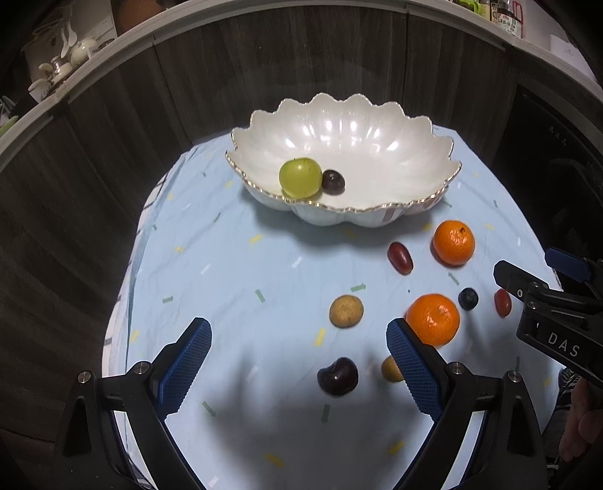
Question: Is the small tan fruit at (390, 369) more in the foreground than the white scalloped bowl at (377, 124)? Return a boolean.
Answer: true

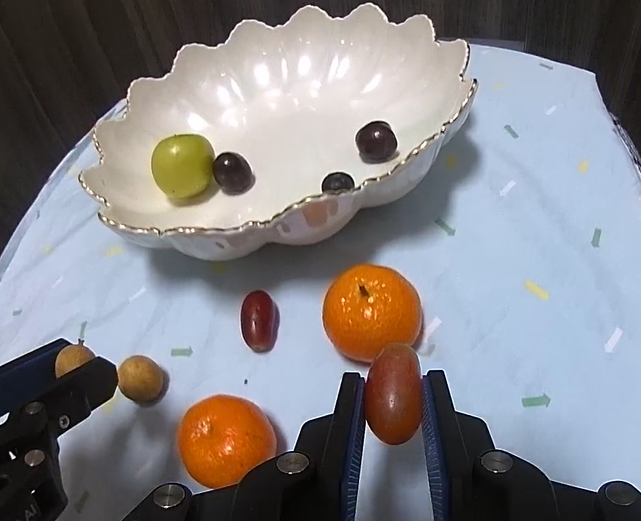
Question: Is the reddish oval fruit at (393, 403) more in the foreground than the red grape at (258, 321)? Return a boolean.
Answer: true

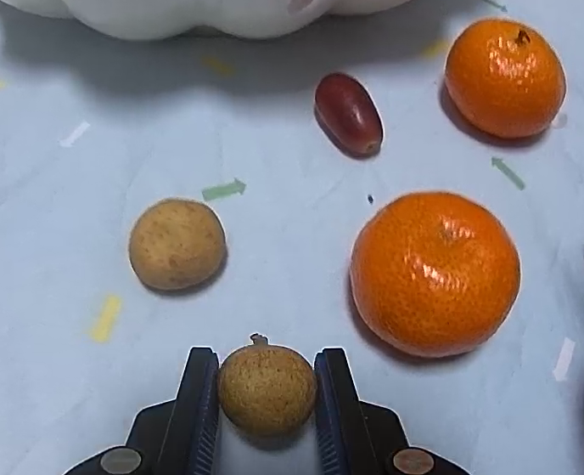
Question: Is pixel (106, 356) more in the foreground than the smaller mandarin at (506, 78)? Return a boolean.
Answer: true

